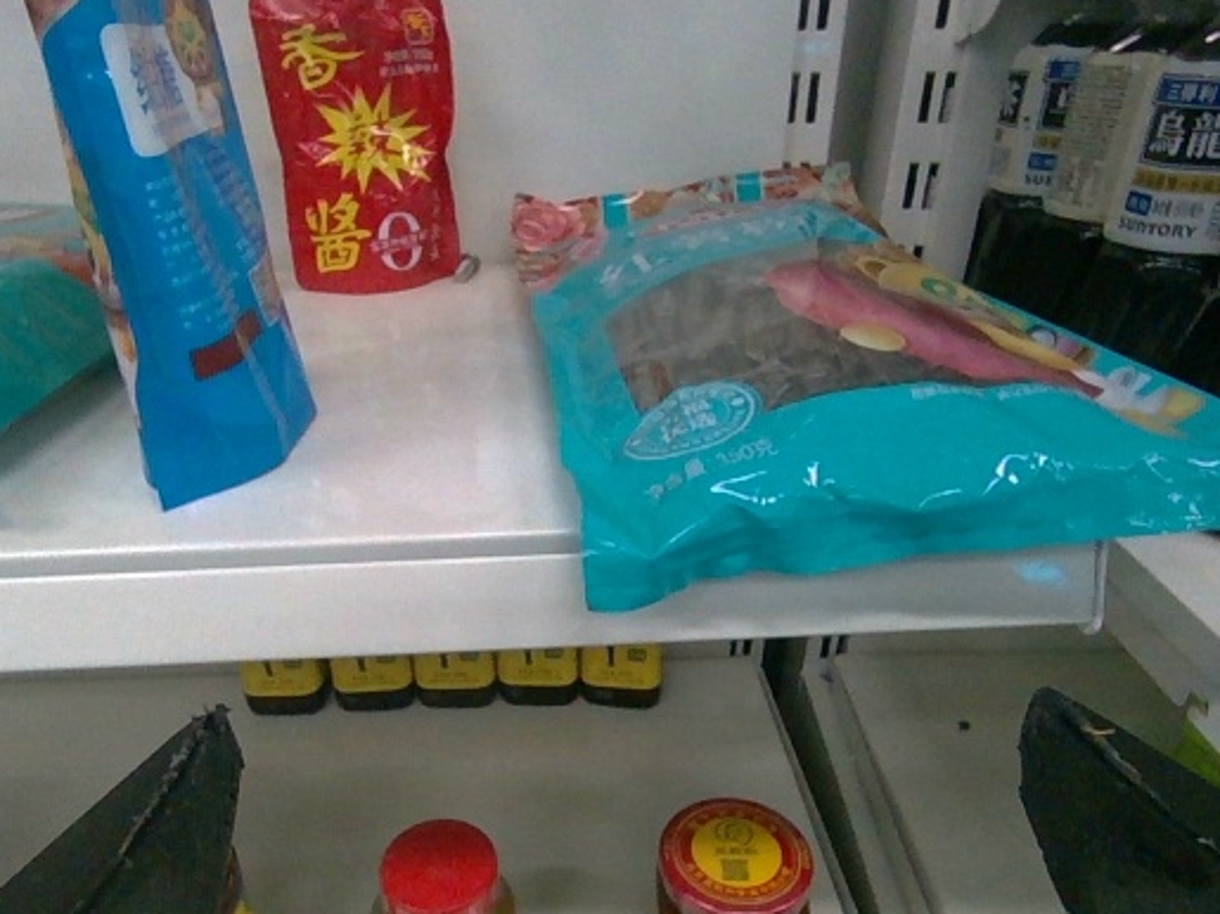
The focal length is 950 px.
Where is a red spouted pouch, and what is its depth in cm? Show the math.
Pixel: (356, 60)
Edges: (276, 136), (453, 106)
Size in pixels = √((453 - 276)² + (136 - 106)²) = 180 px
Real size ≈ 9.6 cm
Depth = focal length · real size / size in pixels = 950 · 9.6 / 180 = 50.7 cm
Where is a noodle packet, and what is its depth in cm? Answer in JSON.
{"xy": [162, 174], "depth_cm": 26.9}
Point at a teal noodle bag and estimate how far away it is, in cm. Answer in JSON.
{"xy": [787, 398], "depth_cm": 28.4}
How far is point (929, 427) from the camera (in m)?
0.265
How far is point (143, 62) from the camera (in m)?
0.268
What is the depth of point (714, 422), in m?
0.286
